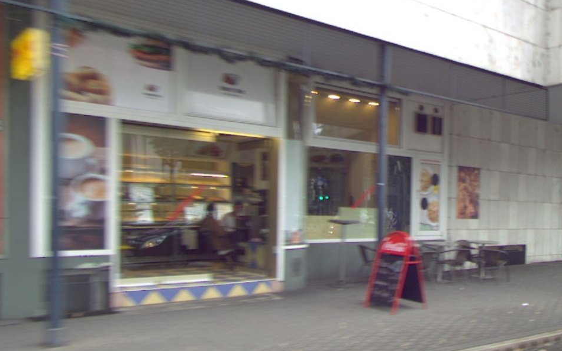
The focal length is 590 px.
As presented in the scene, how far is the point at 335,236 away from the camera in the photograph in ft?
37.1

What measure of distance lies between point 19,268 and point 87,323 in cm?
111

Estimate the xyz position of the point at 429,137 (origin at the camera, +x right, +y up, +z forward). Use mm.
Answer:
(3255, 817, 12617)

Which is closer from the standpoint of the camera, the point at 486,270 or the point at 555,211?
the point at 486,270

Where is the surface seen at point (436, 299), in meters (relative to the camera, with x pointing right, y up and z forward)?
(2.42, -1.86, 8.81)

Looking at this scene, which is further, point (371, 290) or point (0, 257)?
point (371, 290)

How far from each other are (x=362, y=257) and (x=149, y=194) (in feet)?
14.9

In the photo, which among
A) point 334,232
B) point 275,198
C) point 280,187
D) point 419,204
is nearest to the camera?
point 275,198

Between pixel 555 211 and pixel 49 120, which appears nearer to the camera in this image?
pixel 49 120

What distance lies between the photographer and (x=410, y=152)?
12.2 meters

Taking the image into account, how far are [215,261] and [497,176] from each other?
289 inches

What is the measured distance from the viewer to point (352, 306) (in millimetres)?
8209

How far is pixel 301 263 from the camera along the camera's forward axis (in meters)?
9.76

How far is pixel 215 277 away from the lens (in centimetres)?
931

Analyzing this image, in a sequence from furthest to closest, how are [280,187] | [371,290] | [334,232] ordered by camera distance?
[334,232] > [280,187] > [371,290]

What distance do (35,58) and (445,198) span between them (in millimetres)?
8833

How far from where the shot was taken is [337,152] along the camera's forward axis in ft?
45.4

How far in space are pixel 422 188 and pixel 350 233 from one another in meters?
2.07

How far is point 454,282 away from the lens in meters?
10.8

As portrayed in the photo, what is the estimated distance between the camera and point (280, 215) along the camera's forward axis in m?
10.4

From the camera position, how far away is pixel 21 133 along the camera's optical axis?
7516 mm

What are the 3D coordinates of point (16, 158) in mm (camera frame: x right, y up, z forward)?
(-3056, 167, 7487)

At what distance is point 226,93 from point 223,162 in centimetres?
456
